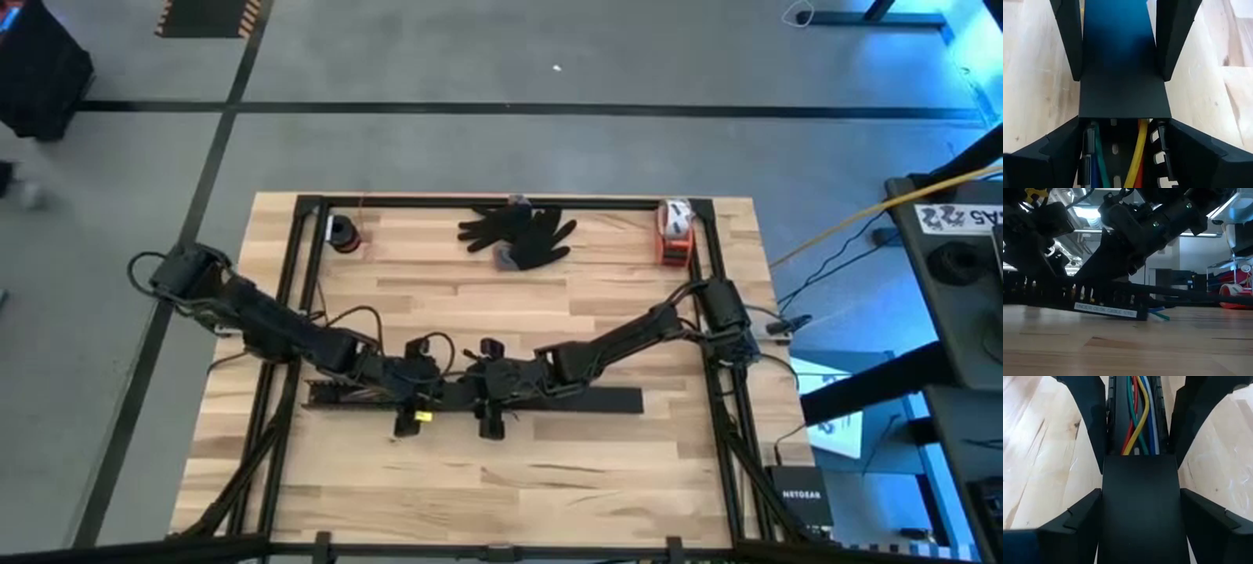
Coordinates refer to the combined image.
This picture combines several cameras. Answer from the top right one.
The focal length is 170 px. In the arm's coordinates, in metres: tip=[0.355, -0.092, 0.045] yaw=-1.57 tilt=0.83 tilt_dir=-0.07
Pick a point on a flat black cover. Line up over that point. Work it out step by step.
Flat black cover: pixel (1122, 94)
Spot straight below the gripper: (1120, 125)
Error right in the picture ≈ -0.002 m
Error up in the picture ≈ 0.012 m
Picture right, in the arm's axes = (cos(yaw), sin(yaw)) = (cos(-1.57), sin(-1.57)) = (0.001, -1.000)
Picture up, in the arm's axes = (-sin(yaw), cos(yaw)) = (1.000, 0.001)
Move = error right · picture right + error up · picture up = -0.002 · (0.001, -1.000) + 0.012 · (1.000, 0.001) = (0.012, 0.002) m
New position = tip + move = (0.355, -0.092) + (0.012, 0.002) = (0.367, -0.090) m
Distance to move = √(0.012² + 0.002²) = 0.012 m
Already lined up (within 0.02 m)? 0.012 < 0.02, so yes
